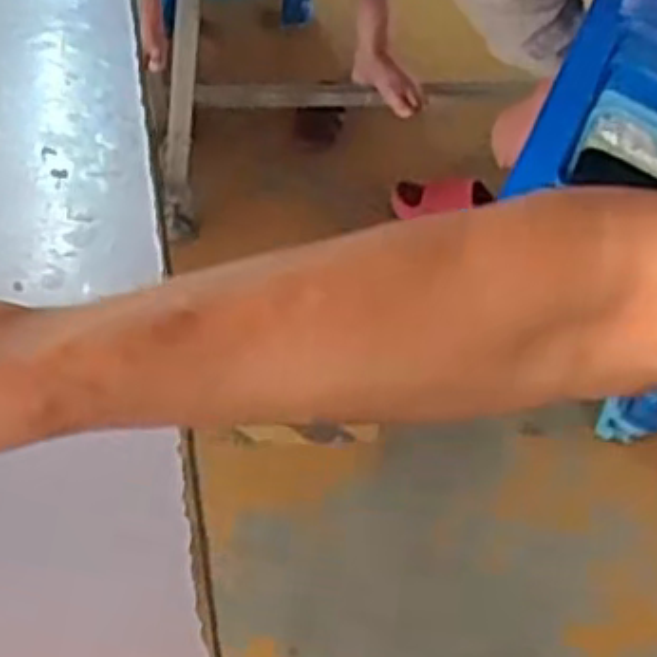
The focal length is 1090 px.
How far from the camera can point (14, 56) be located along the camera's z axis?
674 millimetres

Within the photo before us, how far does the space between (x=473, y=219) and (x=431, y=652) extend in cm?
97.6

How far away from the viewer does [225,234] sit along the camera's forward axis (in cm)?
183.4

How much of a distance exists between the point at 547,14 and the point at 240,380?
4.093 feet

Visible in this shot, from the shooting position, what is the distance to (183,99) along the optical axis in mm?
1645

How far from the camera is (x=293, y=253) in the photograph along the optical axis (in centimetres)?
38.8

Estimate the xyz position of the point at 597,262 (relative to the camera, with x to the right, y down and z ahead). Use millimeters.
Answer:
(88, -22, 371)

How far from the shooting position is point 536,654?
131.0cm

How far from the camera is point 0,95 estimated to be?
2.121ft

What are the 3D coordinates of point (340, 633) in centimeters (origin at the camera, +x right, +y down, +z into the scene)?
(1.1, 34.8, 129.4)

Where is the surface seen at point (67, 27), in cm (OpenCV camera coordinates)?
(-17.2, -19.8, 69.6)

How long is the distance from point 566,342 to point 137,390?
146 millimetres

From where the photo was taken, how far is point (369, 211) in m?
2.086

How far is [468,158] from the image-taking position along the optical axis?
2.139m

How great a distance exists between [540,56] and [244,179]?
0.652 metres

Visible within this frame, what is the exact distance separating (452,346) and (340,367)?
3.9cm

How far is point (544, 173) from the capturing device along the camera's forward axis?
1.527 meters
